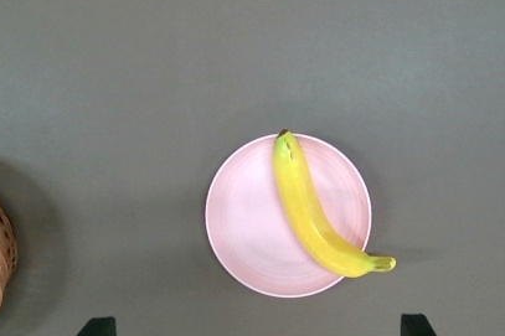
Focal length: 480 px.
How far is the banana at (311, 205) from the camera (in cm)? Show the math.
Actual size ≈ 16.7 cm
Endpoints: (272, 157), (365, 273)
Size in pixels = sqrt((365 - 272)^2 + (273 - 157)^2) = 149 px
Distance = focal length * actual size / size in pixels = 480 * 16.7 / 149 = 53.8 cm
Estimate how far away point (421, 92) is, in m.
0.576
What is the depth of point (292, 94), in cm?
58.4
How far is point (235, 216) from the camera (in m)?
0.584
